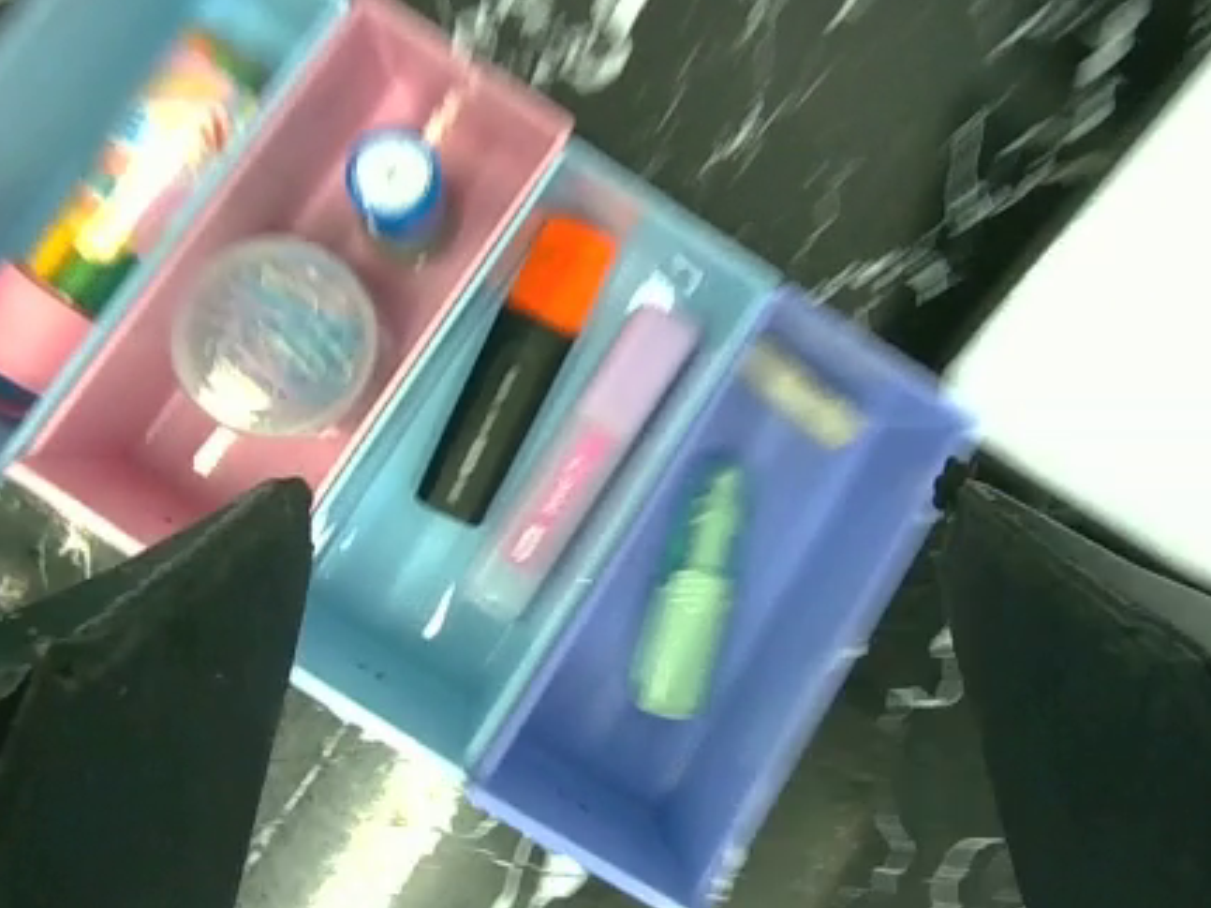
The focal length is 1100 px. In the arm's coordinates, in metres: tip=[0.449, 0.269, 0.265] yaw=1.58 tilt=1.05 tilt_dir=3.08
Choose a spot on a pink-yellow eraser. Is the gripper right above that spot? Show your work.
Pink-yellow eraser: at (102, 217)
Going straight down, the gripper lands at: (549, 539)
Offset right in the picture ≈ -0.137 m
Offset up in the picture ≈ 0.095 m
Picture right, in the arm's axes = (cos(yaw), sin(yaw)) = (cos(1.58), sin(1.58)) = (-0.009, 1.000)
Picture up, in the arm's axes = (-sin(yaw), cos(yaw)) = (-1.000, -0.009)
Move = offset right × picture right + offset up × picture up = -0.137 × (-0.009, 1.000) + 0.095 × (-1.000, -0.009) = (-0.094, -0.138) m
Goal = tip + move = (0.449, 0.269) + (-0.094, -0.138) = (0.355, 0.131) m
Length of the move = √((-0.094)² + (-0.138)²) = 0.167 m
Lined up (within 0.02 m)? 0.167 ≥ 0.02, so no
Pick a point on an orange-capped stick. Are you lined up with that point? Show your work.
Orange-capped stick: at (512, 369)
Going straight down, the gripper lands at: (549, 539)
Offset right in the picture ≈ -0.012 m
Offset up in the picture ≈ 0.055 m
Picture right, in the arm's axes = (cos(yaw), sin(yaw)) = (cos(1.58), sin(1.58)) = (-0.009, 1.000)
Picture up, in the arm's axes = (-sin(yaw), cos(yaw)) = (-1.000, -0.009)
Move = offset right × picture right + offset up × picture up = -0.012 × (-0.009, 1.000) + 0.055 × (-1.000, -0.009) = (-0.055, -0.012) m
Goal = tip + move = (0.449, 0.269) + (-0.055, -0.012) = (0.394, 0.257) m
Length of the move = √((-0.055)² + (-0.012)²) = 0.056 m
Lined up (within 0.02 m)? 0.056 ≥ 0.02, so no
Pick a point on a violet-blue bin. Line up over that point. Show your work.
Violet-blue bin: at (847, 527)
Going straight down, the gripper lands at: (549, 539)
Offset right in the picture ≈ 0.098 m
Offset up in the picture ≈ 0.003 m
Picture right, in the arm's axes = (cos(yaw), sin(yaw)) = (cos(1.58), sin(1.58)) = (-0.009, 1.000)
Picture up, in the arm's axes = (-sin(yaw), cos(yaw)) = (-1.000, -0.009)
Move = offset right × picture right + offset up × picture up = 0.098 × (-0.009, 1.000) + 0.003 × (-1.000, -0.009) = (-0.004, 0.098) m
Goal = tip + move = (0.449, 0.269) + (-0.004, 0.098) = (0.445, 0.367) m
Length of the move = √((-0.004)² + 0.098²) = 0.098 m
Lined up already (within 0.02 m)? 0.098 ≥ 0.02, so no
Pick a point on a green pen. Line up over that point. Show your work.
Green pen: at (692, 586)
Going straight down, the gripper lands at: (549, 539)
Offset right in the picture ≈ 0.048 m
Offset up in the picture ≈ -0.015 m
Picture right, in the arm's axes = (cos(yaw), sin(yaw)) = (cos(1.58), sin(1.58)) = (-0.009, 1.000)
Picture up, in the arm's axes = (-sin(yaw), cos(yaw)) = (-1.000, -0.009)
Move = offset right × picture right + offset up × picture up = 0.048 × (-0.009, 1.000) + (-0.015) × (-1.000, -0.009) = (0.015, 0.048) m
Goal = tip + move = (0.449, 0.269) + (0.015, 0.048) = (0.464, 0.317) m
Length of the move = √(0.015² + 0.048²) = 0.050 m
Lined up already (within 0.02 m)? 0.050 ≥ 0.02, so no
